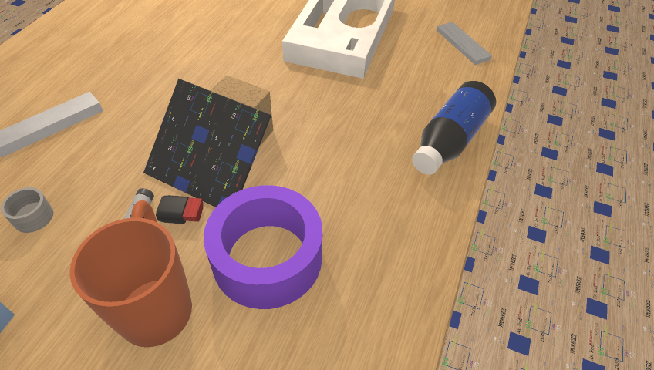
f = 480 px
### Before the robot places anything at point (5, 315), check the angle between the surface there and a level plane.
~90 deg

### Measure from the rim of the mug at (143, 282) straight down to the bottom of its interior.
~9.0 centimeters

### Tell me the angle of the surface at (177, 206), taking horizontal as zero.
~0 deg

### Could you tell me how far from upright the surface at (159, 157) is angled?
~50 deg

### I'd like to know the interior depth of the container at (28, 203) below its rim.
~2.1 centimeters

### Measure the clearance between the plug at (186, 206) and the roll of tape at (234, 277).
~3.0 centimeters

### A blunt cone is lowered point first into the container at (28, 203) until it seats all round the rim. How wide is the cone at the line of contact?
~3.3 centimeters

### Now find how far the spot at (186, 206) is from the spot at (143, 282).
~8.7 centimeters

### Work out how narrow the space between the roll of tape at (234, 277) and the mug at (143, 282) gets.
~2.2 centimeters

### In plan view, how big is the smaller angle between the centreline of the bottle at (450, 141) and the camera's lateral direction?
~54 deg

